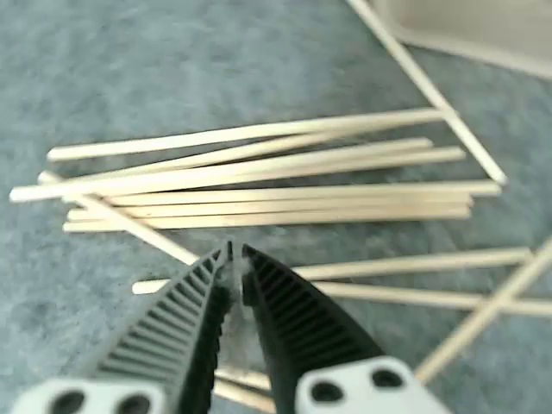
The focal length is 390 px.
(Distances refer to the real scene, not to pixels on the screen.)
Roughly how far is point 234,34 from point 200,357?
133 millimetres

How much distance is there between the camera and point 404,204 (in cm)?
17.6

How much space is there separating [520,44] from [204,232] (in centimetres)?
16.0

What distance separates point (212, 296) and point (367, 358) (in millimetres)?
44

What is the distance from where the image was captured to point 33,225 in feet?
0.566

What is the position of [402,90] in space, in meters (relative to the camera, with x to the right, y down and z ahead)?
(0.059, -0.050, 0.172)

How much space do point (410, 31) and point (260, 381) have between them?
163mm

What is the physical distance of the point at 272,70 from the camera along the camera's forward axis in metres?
0.171

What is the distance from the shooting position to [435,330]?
7.25 inches

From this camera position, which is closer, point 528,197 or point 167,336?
point 167,336

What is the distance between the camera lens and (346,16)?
0.553ft

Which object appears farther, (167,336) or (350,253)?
(350,253)

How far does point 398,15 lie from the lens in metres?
0.166

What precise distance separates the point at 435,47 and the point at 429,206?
0.069 meters

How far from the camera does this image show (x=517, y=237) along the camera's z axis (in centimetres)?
18.0

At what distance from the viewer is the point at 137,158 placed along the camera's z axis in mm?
171

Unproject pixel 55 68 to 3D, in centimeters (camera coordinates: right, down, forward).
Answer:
(-9.0, -5.8, 16.7)

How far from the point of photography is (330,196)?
173mm

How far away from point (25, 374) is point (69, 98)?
12.5cm

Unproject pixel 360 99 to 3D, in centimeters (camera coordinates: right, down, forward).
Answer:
(4.1, -4.6, 17.3)
